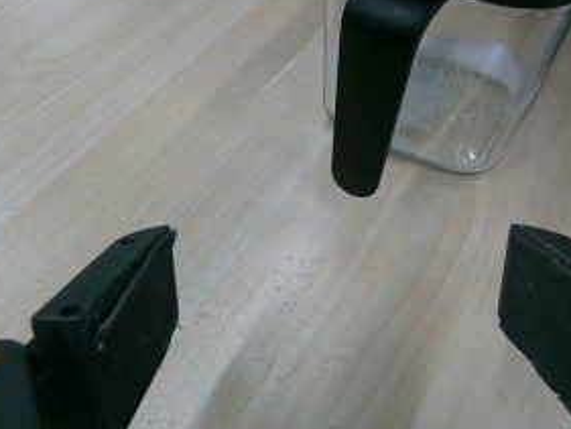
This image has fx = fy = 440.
farther from viewpoint the spot at pixel (441, 169) vs the spot at pixel (275, 3): the spot at pixel (275, 3)
excess range of the spot at pixel (49, 249) relative to the spot at pixel (287, 360): 2.6 centimetres
camera range to the spot at pixel (224, 299): 14.1 centimetres
